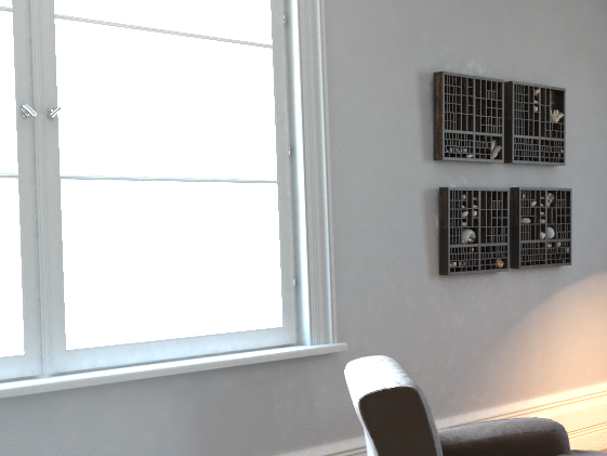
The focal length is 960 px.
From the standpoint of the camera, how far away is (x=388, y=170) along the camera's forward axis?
14.2 feet

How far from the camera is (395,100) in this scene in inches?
173

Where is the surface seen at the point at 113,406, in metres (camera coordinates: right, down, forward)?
(-0.67, 0.63, 3.37)

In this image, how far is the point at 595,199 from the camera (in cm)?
544

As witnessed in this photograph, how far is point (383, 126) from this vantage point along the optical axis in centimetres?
433

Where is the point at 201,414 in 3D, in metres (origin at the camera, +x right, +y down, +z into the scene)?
(-0.38, 0.70, 3.62)

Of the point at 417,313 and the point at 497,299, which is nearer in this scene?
the point at 417,313

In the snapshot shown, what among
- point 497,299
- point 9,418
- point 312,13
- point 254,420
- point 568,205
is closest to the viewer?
point 9,418

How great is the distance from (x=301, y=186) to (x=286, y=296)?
458mm

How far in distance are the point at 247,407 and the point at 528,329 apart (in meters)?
1.86

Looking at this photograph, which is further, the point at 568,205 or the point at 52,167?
the point at 568,205

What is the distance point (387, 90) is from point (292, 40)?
57 centimetres

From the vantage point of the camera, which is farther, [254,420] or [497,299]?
[497,299]

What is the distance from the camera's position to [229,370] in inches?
146

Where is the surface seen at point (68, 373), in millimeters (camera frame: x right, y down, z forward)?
(-815, 504, 3330)

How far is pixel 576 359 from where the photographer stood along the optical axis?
5252mm

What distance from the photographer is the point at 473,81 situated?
4641 mm

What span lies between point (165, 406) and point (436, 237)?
1.64 m

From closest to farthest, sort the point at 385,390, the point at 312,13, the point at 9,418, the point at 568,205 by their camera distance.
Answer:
1. the point at 385,390
2. the point at 9,418
3. the point at 312,13
4. the point at 568,205

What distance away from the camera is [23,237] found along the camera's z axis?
322 centimetres

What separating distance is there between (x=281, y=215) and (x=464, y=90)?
124 cm

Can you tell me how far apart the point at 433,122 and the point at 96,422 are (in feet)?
7.08

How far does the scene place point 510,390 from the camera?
4859 millimetres
